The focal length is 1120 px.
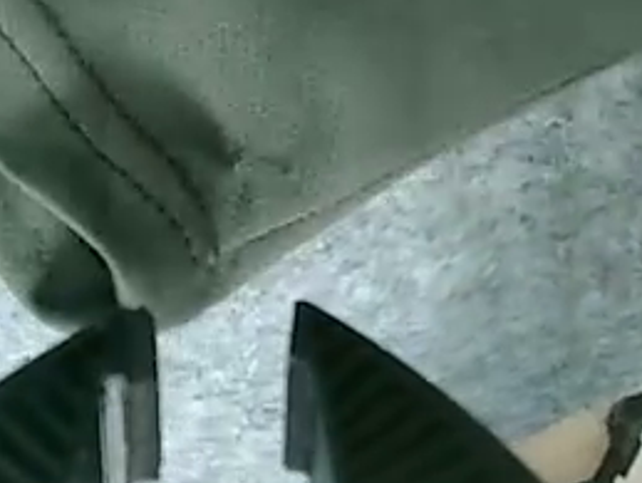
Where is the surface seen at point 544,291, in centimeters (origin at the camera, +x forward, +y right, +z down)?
(20.5, 3.9, 0.9)

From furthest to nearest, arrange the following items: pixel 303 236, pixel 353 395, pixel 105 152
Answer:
pixel 303 236, pixel 105 152, pixel 353 395

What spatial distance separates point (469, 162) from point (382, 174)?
20 mm

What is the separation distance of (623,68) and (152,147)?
0.076 metres

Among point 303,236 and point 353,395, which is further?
point 303,236

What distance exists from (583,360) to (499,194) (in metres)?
0.047

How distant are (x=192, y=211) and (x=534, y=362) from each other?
86mm

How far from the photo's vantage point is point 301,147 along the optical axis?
15.9 centimetres

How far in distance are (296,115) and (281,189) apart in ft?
0.038

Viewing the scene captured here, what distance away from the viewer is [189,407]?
20.3 cm

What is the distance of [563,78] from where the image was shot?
0.572 ft

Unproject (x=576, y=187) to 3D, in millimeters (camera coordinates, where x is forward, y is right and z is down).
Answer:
(192, 42, -9)

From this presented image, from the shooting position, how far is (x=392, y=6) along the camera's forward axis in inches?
5.98

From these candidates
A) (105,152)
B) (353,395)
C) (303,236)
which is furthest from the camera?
(303,236)

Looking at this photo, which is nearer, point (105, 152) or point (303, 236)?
point (105, 152)

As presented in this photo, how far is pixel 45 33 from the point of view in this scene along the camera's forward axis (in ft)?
0.458

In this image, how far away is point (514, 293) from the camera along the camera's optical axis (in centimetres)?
20.4

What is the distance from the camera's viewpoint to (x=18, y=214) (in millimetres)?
154

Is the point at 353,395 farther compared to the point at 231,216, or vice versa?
the point at 231,216

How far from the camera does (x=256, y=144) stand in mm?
157

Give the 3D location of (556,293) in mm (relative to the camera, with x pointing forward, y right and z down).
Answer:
(206, 42, 9)

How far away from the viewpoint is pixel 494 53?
16.6 cm
